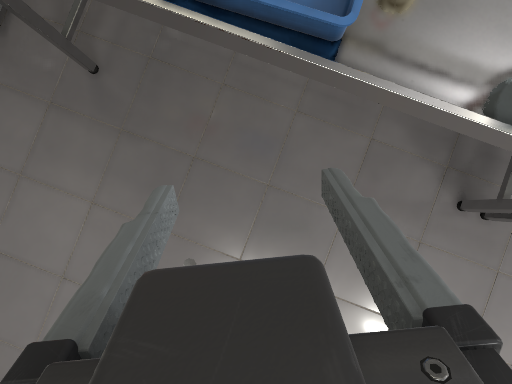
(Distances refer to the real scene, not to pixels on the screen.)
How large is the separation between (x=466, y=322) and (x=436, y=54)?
419 mm

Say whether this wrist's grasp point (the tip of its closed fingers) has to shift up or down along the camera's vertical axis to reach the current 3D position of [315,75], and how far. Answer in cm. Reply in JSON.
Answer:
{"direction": "up", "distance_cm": 15.5}

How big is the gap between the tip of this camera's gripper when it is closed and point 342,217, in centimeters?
5.8

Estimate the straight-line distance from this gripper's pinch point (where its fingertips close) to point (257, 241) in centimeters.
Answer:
98.5

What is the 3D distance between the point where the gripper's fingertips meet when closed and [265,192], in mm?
977

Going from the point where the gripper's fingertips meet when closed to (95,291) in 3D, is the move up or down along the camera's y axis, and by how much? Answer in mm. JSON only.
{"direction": "down", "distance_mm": 32}

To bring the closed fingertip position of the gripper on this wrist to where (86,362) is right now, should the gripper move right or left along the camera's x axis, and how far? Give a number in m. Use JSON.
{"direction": "left", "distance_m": 0.030}

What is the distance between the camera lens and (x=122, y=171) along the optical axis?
3.792 feet

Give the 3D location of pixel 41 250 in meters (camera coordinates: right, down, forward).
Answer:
(-0.818, 0.223, 1.148)

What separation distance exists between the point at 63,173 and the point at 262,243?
81.1 cm

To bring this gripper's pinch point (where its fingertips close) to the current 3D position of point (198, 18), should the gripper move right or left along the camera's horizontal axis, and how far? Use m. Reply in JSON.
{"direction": "left", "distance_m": 0.069}

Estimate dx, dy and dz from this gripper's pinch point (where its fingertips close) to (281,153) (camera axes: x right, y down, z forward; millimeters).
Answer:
(101, -146, 979)

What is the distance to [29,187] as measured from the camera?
116.0 cm

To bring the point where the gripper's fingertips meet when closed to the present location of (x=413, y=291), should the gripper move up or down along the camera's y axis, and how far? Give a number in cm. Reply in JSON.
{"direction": "down", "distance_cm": 2.8}

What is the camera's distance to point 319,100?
1.15 m

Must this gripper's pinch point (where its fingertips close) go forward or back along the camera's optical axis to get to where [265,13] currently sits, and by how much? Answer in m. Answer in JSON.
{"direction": "forward", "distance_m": 0.202}

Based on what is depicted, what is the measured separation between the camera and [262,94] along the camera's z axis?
1.16 meters

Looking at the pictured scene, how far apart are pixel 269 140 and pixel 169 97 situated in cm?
42.2

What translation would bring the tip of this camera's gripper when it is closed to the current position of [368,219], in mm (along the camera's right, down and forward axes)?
(46, 11, -55)

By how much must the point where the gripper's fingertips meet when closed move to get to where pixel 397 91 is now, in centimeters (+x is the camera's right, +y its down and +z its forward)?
(17.9, -12.3, 20.4)
